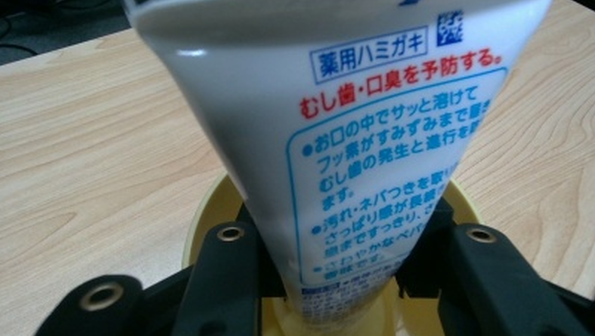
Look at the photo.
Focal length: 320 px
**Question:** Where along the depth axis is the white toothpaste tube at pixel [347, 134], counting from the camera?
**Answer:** approx. 4.9 cm

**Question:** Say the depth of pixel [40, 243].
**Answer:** approx. 19.2 cm

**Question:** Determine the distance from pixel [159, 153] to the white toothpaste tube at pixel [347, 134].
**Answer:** approx. 20.8 cm

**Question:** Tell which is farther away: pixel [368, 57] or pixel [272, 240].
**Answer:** pixel [272, 240]

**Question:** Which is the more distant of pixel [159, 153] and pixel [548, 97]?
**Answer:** pixel [548, 97]

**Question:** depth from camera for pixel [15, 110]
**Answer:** approx. 24.8 cm

